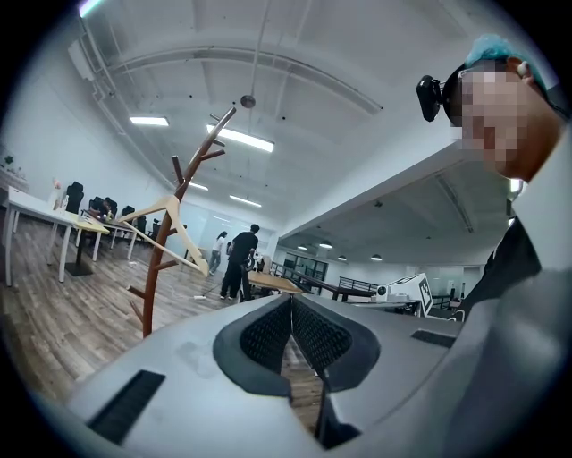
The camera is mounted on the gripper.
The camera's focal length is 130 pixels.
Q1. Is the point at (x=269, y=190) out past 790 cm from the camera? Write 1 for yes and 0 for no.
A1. 0

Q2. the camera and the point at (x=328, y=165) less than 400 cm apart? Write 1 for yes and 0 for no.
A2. 1

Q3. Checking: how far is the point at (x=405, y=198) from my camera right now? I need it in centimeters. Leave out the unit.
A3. 261.7

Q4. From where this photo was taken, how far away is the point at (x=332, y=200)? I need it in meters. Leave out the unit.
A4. 2.181

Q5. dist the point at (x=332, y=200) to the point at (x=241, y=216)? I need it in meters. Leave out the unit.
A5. 4.058

